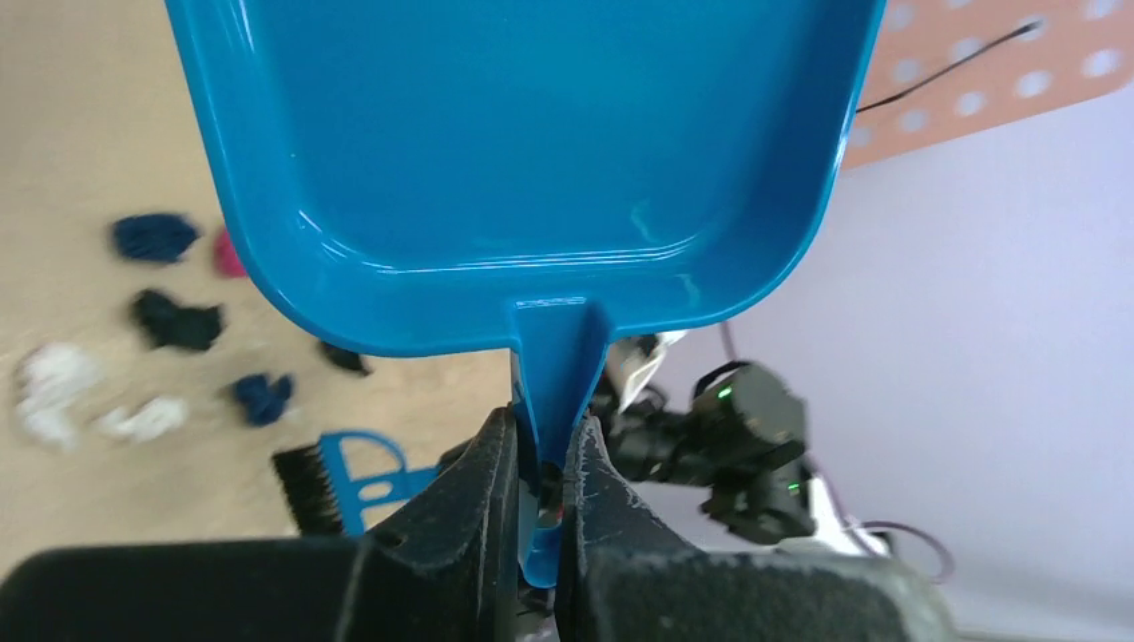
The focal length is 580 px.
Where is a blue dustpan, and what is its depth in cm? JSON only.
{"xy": [526, 174], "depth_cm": 12.7}
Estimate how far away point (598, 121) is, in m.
0.124
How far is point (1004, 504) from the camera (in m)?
0.770
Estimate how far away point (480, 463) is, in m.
0.104
